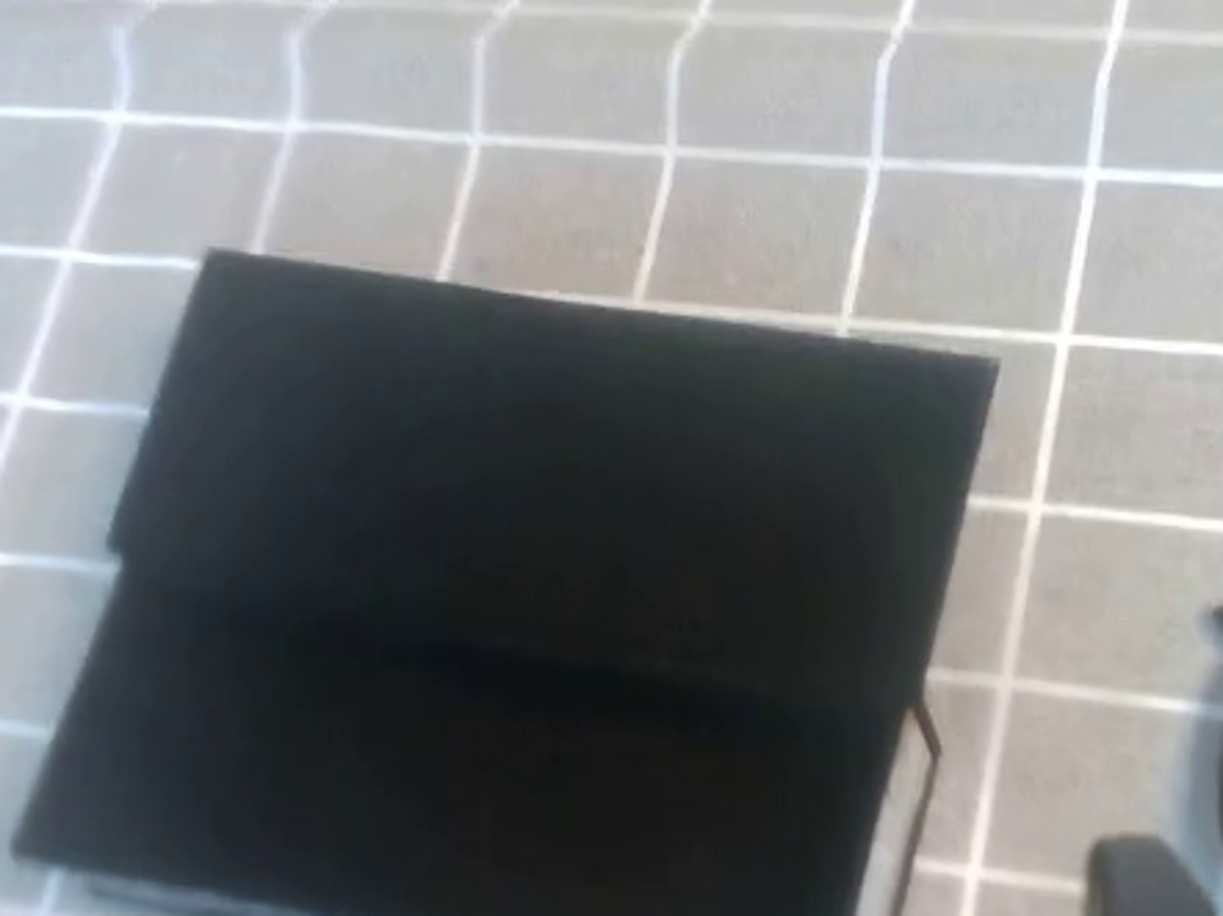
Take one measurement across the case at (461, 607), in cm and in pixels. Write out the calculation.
Real size: about 16.8 cm
Edge pixels: (113, 525), (932, 719)
Size in the image = sqrt((932 - 113)^2 + (719 - 525)^2) = 842 px
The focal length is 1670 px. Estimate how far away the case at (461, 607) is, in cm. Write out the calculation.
Depth = focal length * real size / size in the image = 1670 * 16.8 / 842 = 33.3 cm
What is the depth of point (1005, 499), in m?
0.352
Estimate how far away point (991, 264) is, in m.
0.369
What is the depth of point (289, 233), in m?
0.417
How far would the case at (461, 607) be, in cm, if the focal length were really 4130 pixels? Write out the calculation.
Depth = focal length * real size / size in the image = 4130 * 16.8 / 842 = 82.4 cm
